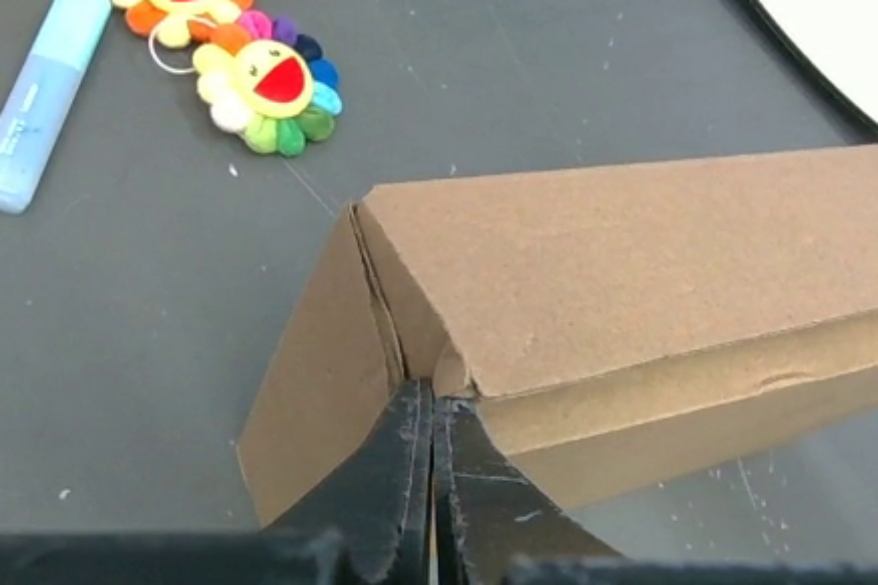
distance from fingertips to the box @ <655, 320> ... 4.7 cm
